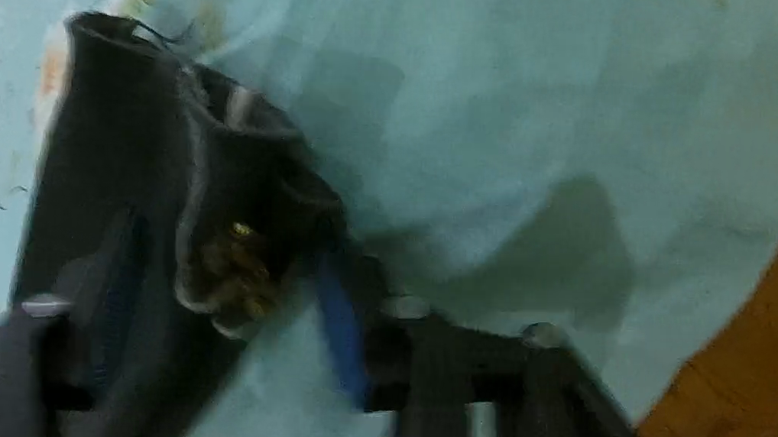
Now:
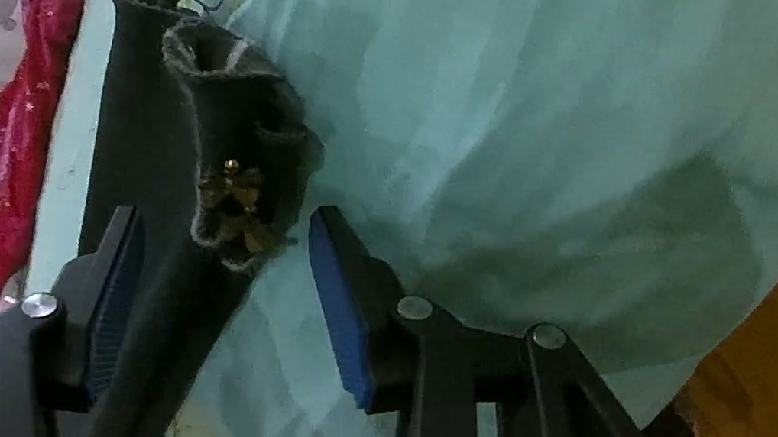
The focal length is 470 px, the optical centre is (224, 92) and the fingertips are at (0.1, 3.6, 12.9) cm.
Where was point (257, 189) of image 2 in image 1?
[266, 252]
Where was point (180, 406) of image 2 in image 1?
out of view
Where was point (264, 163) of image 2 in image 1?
[283, 225]
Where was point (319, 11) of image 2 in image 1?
[349, 70]
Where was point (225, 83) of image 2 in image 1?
[253, 141]
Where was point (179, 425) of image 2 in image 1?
out of view
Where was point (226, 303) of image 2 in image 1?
[216, 366]
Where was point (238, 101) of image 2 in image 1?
[257, 158]
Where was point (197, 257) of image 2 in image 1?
[185, 313]
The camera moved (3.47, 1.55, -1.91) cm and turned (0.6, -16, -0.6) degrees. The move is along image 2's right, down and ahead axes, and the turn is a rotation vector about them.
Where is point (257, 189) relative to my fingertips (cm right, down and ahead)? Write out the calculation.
In image 1: (266, 252)
Lens distortion: small
Corrected for the turn = (266, 252) rotated by (-0.6, 16, 0.6) degrees = (404, 270)
Shift in x = 404 - 257 = 147 px
Pixels from centre = 404 - 224 = 180 px
Depth = (focal length × move right - pixels from centre × move ahead) / shift = (470 × 3.47 - 180 × (-1.91)) / 147 = (1630.9 - (-343.8)) / 147 = 1974.7 / 147 = 13.4 cm
Right of the camera = (x - centre x) × depth / focal length = (257 - 224) × 13.4 / 470 = 0.9 cm
Down from the camera = (y - centre y) × depth / focal length = (189 - 92) × 13.4 / 470 = 2.8 cm
Offset = (right, down, depth) - fingertips = (0.9, 2.8, 13.4) - (0.1, 3.6, 12.9) = (0.8, -0.8, 0.5) cm
Between the fingers? maybe
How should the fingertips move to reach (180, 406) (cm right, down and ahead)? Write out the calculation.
In image 1: out of view, so can't triangulate
Estimated depth ≈ 16.4 cm
Right of the camera ≈ -1.8 cm
Down from the camera ≈ 13.2 cm
Offset = (right, down, depth) - fingertips = (-1.8, 13.2, 16.4) - (0.1, 3.6, 12.9) = (-1.9, 9.6, 3.5) cm
Between the fingers? no
